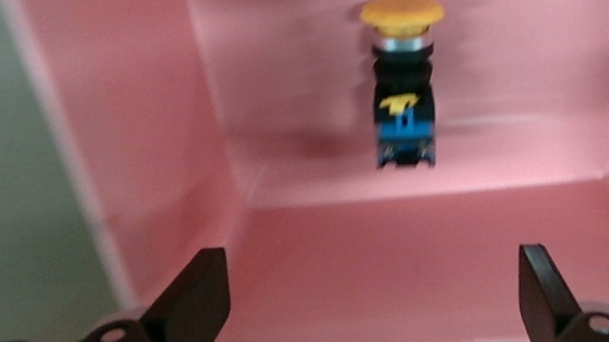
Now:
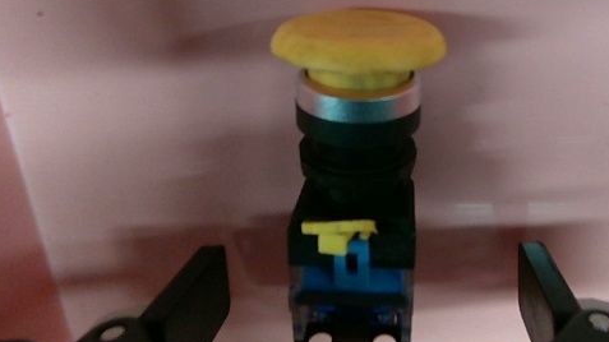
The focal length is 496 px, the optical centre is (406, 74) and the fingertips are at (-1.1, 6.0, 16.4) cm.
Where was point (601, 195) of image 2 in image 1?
[536, 93]
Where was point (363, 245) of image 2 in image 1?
[410, 109]
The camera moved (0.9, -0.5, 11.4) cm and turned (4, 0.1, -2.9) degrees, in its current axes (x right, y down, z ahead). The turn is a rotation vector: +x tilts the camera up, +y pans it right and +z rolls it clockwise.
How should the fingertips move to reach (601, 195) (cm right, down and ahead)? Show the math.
In image 1: (536, 93)
Lens distortion: small
Without the rotation = (536, 93) rotated by (-4, -0.1, 2.9) degrees = (534, 134)
Disparity in x = 534 - 601 = -67 px
Pixels from centre = 534 - 406 = 128 px
Depth = (focal length × move right - pixels from centre × move ahead) / disparity = (496 × 0.9 - 128 × 11.4) / (-67) = (446.4 - 1459.2) / (-67) = -1012.8 / (-67) = 15.1 cm
Right of the camera = (x - centre x) × depth / focal length = (601 - 406) × 15.1 / 496 = 5.9 cm
Down from the camera = (y - centre y) × depth / focal length = (195 - 74) × 15.1 / 496 = 3.7 cm
Offset = (right, down, depth) - fingertips = (5.9, 3.7, 15.1) - (-1.1, 6.0, 16.4) = (7.0, -2.3, -1.3) cm
Between the fingers? no
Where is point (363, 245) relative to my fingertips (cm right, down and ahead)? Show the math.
In image 1: (410, 109)
Lens distortion: small
Without the rotation = (410, 109) rotated by (-4, -0.1, 2.9) degrees = (406, 144)
Disparity in y = 144 - 245 = -101 px
Pixels from centre = 144 - 74 = 70 px
Depth = (focal length × move down - pixels from centre × move ahead) / disparity = (496 × (-0.5) - 70 × 11.4) / (-101) = (-248 - 798) / (-101) = -1046 / (-101) = 10.4 cm
Right of the camera = (x - centre x) × depth / focal length = (363 - 406) × 10.4 / 496 = -0.9 cm
Down from the camera = (y - centre y) × depth / focal length = (245 - 74) × 10.4 / 496 = 3.6 cm
Offset = (right, down, depth) - fingertips = (-0.9, 3.6, 10.4) - (-1.1, 6.0, 16.4) = (0.2, -2.4, -6.0) cm
Between the fingers? no
